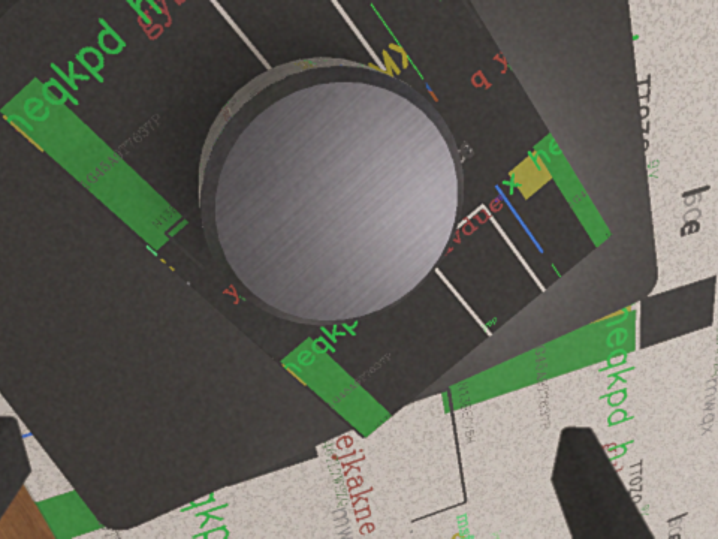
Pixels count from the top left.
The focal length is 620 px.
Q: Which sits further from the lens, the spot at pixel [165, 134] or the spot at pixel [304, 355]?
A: the spot at pixel [304, 355]
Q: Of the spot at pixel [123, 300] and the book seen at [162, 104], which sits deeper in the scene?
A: the spot at pixel [123, 300]
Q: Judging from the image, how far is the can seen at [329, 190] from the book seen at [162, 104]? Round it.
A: 6 cm
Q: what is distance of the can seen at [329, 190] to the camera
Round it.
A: 19 cm
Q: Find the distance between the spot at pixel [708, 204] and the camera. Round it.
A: 31 cm
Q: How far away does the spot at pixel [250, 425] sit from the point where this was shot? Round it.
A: 29 cm
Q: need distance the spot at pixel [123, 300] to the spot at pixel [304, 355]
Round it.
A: 8 cm
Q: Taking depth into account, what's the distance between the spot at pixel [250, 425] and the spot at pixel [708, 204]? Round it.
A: 25 cm
